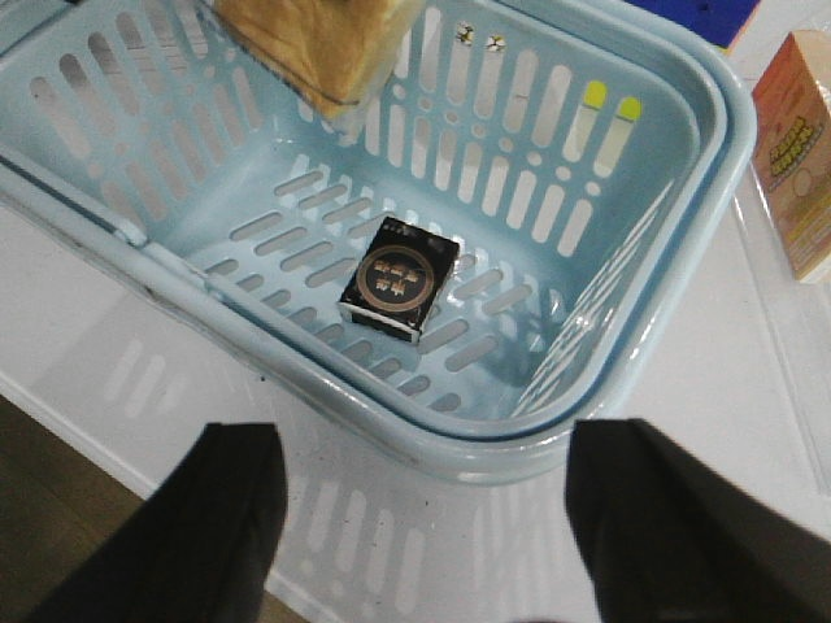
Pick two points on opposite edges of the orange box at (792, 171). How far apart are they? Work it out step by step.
Physical size ≈ 16.3 cm
Edges: (792, 33), (792, 269)
Size in the image = 269 - 33 = 236 px
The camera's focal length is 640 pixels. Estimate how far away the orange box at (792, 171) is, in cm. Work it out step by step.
Depth = focal length × physical size / size in the image = 640 × 16.3 / 236 = 44.2 cm
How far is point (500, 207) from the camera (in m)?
0.42
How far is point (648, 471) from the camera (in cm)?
9.8
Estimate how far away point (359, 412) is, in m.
0.20
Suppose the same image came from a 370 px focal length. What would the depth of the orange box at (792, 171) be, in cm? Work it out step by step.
Depth = focal length × physical size / size in the image = 370 × 16.3 / 236 = 25.6 cm
